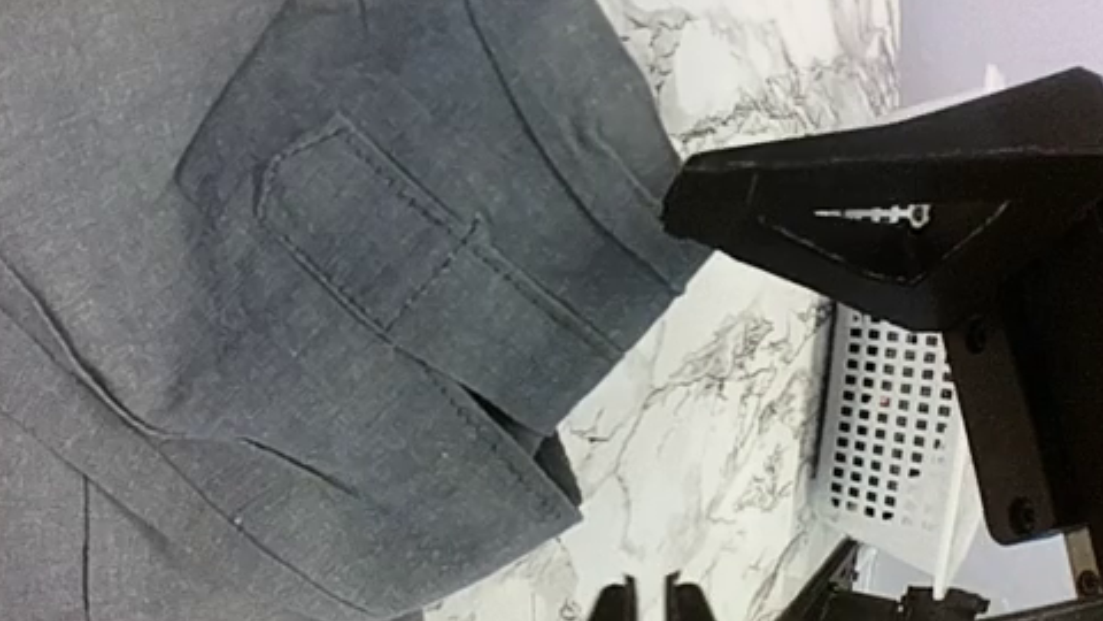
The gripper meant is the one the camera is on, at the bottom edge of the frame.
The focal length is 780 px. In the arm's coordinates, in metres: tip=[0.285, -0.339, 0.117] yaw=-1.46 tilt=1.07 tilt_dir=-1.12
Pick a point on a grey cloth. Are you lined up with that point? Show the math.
Grey cloth: pixel (276, 192)
Spot straight below the gripper: (653, 616)
Offset right in the picture ≈ -0.001 m
Offset up in the picture ≈ 0.053 m
Picture right, in the arm's axes = (cos(yaw), sin(yaw)) = (cos(-1.46), sin(-1.46)) = (0.111, -0.994)
Picture up, in the arm's axes = (-sin(yaw), cos(yaw)) = (0.994, 0.111)
Move = offset right · picture right + offset up · picture up = -0.001 · (0.111, -0.994) + 0.053 · (0.994, 0.111) = (0.053, 0.007) m
New position = tip + move = (0.285, -0.339) + (0.053, 0.007) = (0.338, -0.332) m
Distance to move = √(0.053² + 0.007²) = 0.053 m
Lined up (within 0.02 m)? 0.053 ≥ 0.02, so no
